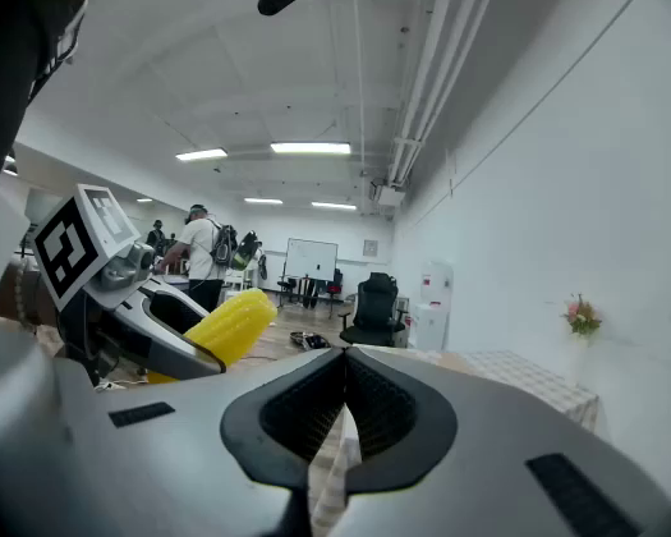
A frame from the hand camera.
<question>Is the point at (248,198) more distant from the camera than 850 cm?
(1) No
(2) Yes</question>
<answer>1</answer>
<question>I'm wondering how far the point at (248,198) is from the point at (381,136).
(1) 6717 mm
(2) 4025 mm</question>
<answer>2</answer>
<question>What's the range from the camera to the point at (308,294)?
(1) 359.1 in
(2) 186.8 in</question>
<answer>2</answer>
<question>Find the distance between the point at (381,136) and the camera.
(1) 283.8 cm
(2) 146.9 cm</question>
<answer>1</answer>
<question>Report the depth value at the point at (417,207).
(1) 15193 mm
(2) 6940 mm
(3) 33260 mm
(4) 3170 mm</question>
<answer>4</answer>
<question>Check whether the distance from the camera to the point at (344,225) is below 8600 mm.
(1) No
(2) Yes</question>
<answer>2</answer>
